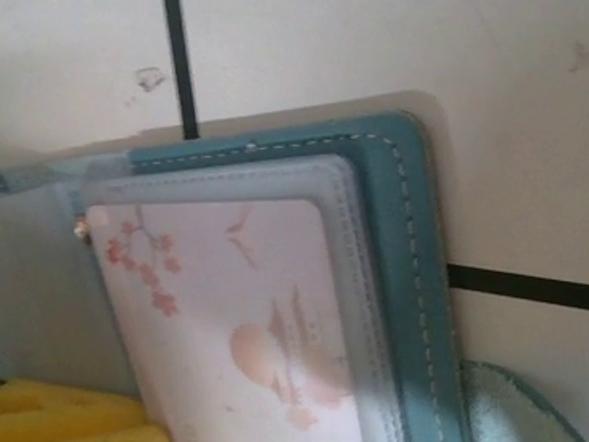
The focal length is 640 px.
<question>Which one is more in the foreground, the point at <49, 13> or the point at <396, 237>? Use a full sentence.</question>
<answer>Of the point at <396, 237> and the point at <49, 13>, the one nearer the lens is the point at <396, 237>.</answer>
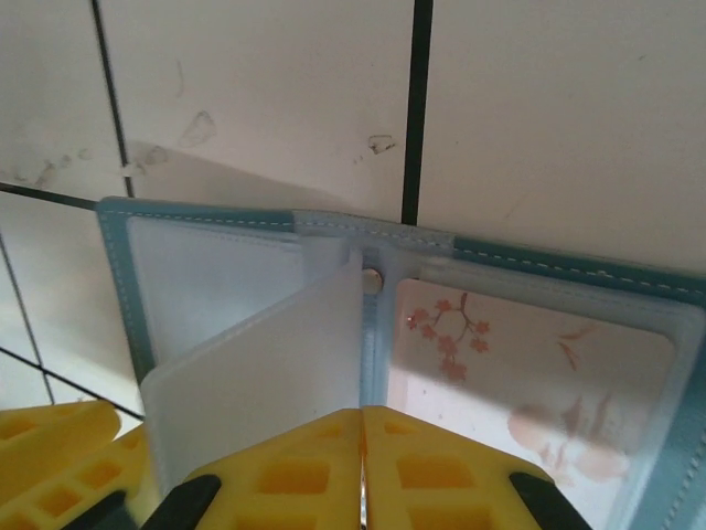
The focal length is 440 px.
<question>Which one is more in the foreground, the point at <669, 504> or the point at <140, 272>? Use a full sentence.</question>
<answer>Of the point at <140, 272> and the point at <669, 504>, the one nearer the lens is the point at <669, 504>.</answer>
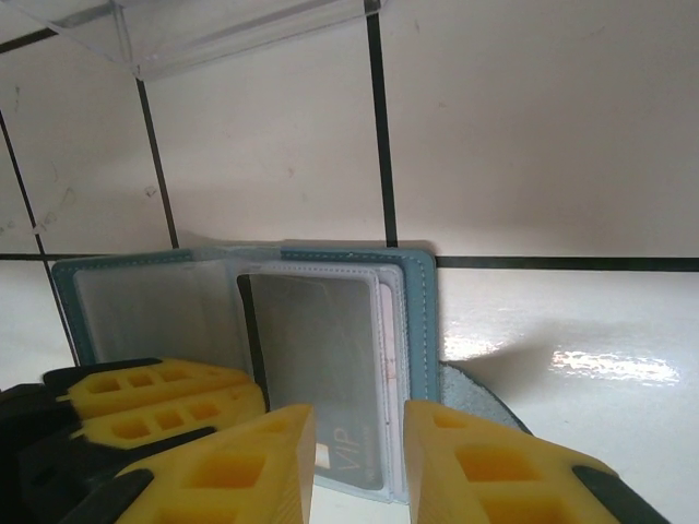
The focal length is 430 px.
<question>Which one is more in the foreground, the point at <32, 277> or the point at <376, 453>? Use a full sentence.</question>
<answer>Of the point at <376, 453> and the point at <32, 277>, the one nearer the lens is the point at <376, 453>.</answer>
